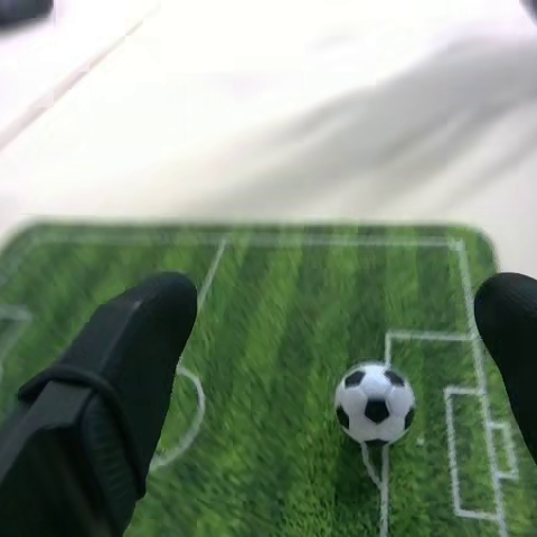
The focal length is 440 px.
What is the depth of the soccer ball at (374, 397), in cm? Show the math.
Real span ≈ 2.1 cm
Edges: (374, 363), (374, 443)
Apparent span = 443 - 363 = 80 px
Distance from the camera = focal length * real span / apparent span = 440 * 2.1 / 80 = 11.6 cm
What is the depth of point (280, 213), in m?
0.219
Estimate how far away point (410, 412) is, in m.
0.118
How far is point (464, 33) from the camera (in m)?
0.356
